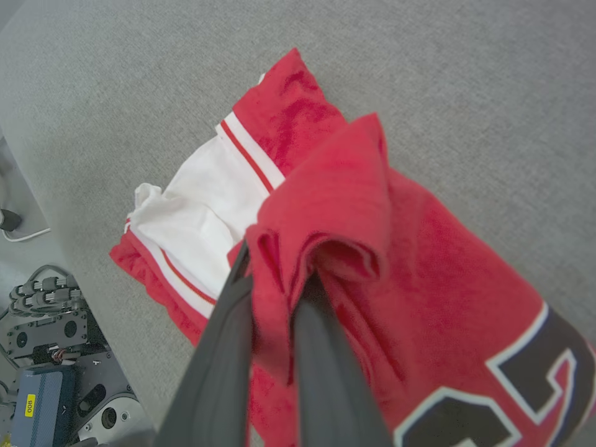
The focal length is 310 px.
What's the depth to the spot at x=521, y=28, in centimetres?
About 19.5 centimetres

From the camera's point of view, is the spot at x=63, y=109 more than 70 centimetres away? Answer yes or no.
No

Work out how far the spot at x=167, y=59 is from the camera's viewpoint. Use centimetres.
About 25.2 centimetres

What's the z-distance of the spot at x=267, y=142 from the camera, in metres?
About 0.188 metres

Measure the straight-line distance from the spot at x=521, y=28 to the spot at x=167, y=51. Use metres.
About 0.263 metres

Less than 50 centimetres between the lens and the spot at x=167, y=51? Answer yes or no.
Yes

